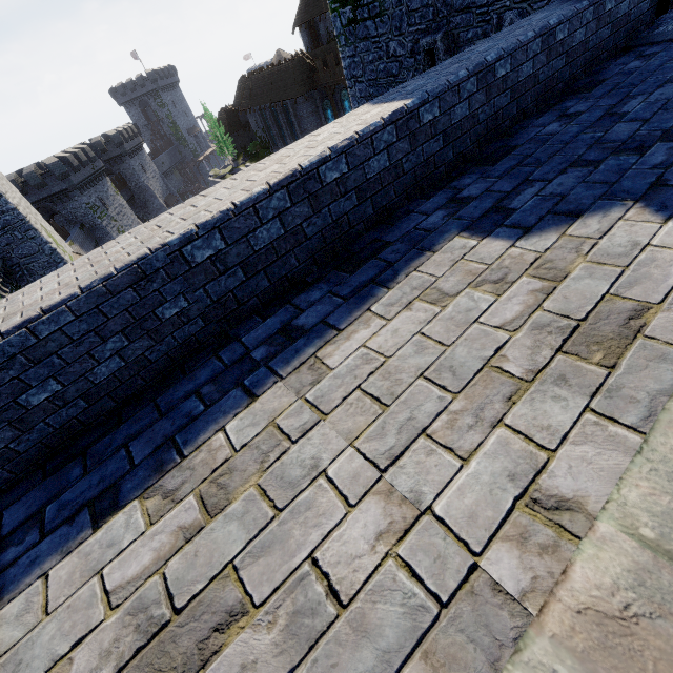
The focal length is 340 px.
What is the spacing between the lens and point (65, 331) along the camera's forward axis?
8.24 feet

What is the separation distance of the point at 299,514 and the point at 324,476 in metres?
0.24

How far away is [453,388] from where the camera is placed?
83.0 inches

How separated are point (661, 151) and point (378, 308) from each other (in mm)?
3300

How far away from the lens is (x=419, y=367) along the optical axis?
229 centimetres

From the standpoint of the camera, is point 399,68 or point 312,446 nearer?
point 312,446

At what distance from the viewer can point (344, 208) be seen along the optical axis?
3.66 m

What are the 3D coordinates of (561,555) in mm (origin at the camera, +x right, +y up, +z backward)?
(928, -906, -1391)

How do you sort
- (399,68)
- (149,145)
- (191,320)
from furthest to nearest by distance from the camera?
(149,145) → (399,68) → (191,320)

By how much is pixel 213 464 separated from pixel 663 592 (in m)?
2.24

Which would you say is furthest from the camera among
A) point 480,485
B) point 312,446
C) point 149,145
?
point 149,145

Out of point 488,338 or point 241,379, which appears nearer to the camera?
point 488,338

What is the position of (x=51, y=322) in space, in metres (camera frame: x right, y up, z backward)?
(-2.07, 0.10, -2.44)

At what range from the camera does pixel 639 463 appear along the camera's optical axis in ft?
2.10

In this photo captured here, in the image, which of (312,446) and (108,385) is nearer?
(312,446)

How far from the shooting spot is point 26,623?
185cm

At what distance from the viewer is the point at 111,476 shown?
8.00ft

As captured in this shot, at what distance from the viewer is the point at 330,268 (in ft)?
12.0

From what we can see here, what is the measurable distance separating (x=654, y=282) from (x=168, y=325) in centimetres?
366

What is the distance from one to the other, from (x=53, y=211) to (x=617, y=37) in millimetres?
54996

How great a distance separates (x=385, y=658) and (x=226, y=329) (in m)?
2.72

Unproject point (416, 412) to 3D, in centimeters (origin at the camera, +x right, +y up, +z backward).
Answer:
(49, -47, -205)

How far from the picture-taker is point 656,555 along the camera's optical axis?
0.54 meters
